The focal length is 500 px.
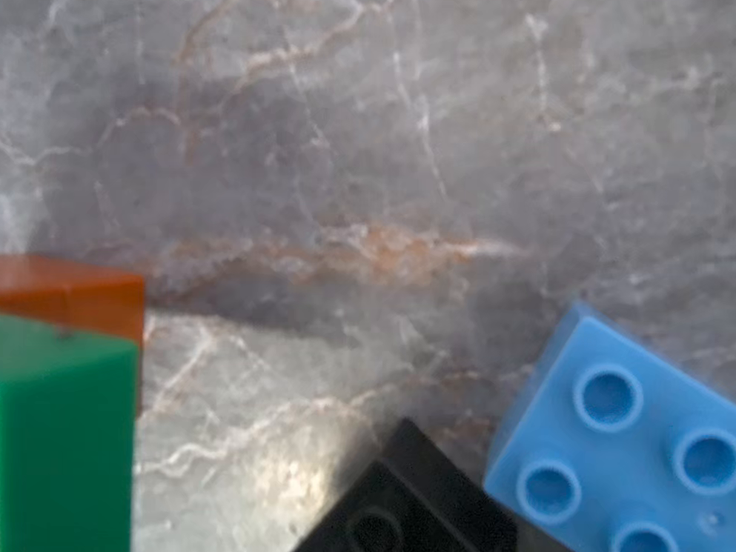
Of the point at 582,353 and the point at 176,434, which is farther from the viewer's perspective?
the point at 176,434

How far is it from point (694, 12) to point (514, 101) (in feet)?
0.103

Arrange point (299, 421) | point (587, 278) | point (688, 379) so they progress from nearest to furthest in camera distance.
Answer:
1. point (688, 379)
2. point (587, 278)
3. point (299, 421)

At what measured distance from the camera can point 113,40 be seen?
0.368 ft

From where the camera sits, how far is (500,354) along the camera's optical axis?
0.093m

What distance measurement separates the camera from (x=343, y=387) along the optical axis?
0.339 feet

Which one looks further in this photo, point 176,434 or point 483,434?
point 176,434

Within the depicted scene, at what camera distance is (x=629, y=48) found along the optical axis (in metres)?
0.082

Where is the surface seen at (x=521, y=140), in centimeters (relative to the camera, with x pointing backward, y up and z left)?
(-8.9, 2.3, -2.8)

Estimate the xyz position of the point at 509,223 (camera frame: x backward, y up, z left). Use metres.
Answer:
(-0.091, 0.009, -0.027)

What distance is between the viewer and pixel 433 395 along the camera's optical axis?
0.097m

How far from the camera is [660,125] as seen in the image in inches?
3.21

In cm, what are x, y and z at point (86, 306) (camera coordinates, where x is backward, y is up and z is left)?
(-10.2, -0.6, 5.2)

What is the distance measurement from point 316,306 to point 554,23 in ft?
0.214

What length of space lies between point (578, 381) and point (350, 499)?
0.044 metres

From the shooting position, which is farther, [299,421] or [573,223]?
[299,421]

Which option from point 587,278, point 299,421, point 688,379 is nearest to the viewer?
point 688,379

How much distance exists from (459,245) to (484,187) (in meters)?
0.011

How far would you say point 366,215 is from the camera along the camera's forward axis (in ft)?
0.324

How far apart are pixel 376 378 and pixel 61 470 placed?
0.179 ft

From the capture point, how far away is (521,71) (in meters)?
0.088

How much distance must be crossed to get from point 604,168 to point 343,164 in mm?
48

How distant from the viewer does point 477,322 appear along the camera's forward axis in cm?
9.4
